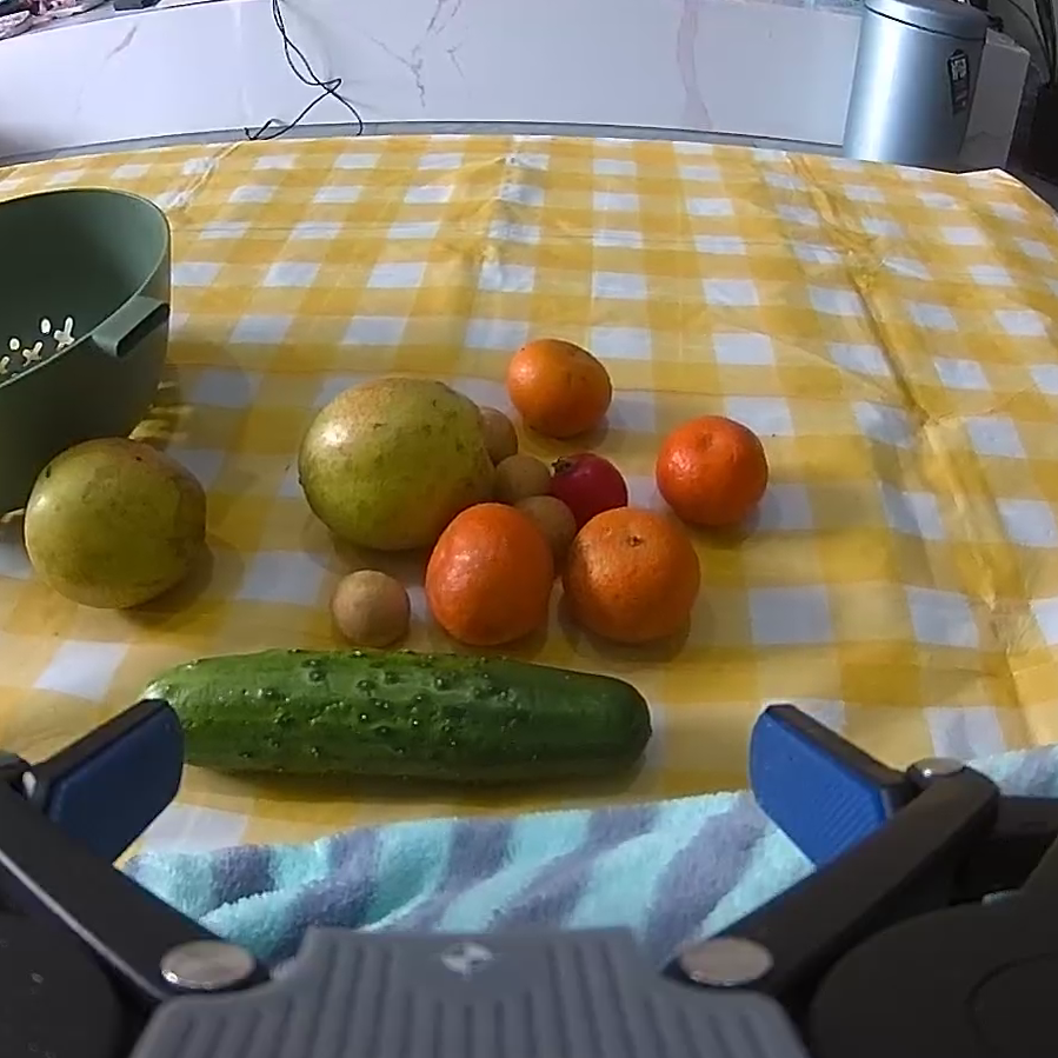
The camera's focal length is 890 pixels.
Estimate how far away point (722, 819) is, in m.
0.172
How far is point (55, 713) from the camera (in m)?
0.278
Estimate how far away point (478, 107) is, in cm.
170.9
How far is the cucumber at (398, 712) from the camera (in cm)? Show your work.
True size ~ 4.0 cm
Edges: (398, 649), (399, 783)
Size in pixels = sqrt((399 - 398)**2 + (783 - 649)**2) = 134 px
Distance from the camera = focal length * true size / size in pixels = 890 * 4.0 / 134 = 26.6 cm
